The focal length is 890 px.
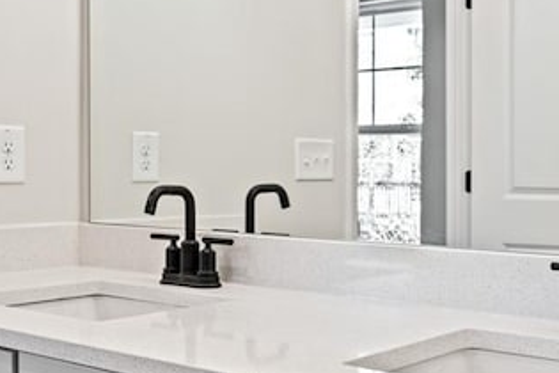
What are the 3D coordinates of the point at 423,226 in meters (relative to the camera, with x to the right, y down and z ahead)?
(0.26, 0.07, 1.57)

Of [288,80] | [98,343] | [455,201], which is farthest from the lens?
[288,80]

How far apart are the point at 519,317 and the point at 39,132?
123 cm

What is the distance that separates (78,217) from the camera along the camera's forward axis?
7.28 feet

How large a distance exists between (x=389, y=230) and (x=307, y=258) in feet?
0.67

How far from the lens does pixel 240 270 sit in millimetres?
1884

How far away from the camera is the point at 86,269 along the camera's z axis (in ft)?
7.03

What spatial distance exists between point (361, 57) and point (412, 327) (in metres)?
0.55

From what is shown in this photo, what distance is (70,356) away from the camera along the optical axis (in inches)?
51.3

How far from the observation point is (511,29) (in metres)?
1.44

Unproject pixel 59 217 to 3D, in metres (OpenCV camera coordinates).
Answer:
(-0.51, 0.07, 2.19)

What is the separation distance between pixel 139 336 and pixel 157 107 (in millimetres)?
953

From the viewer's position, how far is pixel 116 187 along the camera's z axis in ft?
7.19

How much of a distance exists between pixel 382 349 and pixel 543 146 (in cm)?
46

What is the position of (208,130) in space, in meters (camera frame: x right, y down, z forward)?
(-0.16, -0.13, 2.08)

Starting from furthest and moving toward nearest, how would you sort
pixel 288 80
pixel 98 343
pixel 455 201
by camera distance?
1. pixel 288 80
2. pixel 455 201
3. pixel 98 343

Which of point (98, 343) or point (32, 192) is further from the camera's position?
point (32, 192)

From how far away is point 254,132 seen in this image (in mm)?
1968

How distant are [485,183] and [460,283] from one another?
177mm

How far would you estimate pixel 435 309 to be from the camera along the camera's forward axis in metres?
1.50

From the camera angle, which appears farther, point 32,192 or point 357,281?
point 32,192

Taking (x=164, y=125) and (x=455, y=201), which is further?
(x=164, y=125)

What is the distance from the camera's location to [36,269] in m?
2.12
